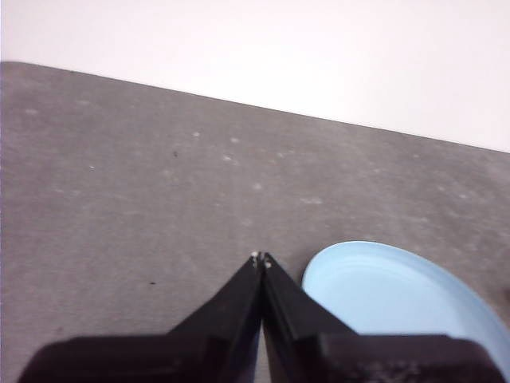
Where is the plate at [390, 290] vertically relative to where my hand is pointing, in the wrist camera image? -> Down by 6.3 inches.
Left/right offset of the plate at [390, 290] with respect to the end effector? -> Right by 5.3 inches.
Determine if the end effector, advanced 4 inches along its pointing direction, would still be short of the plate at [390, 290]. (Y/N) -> Y.
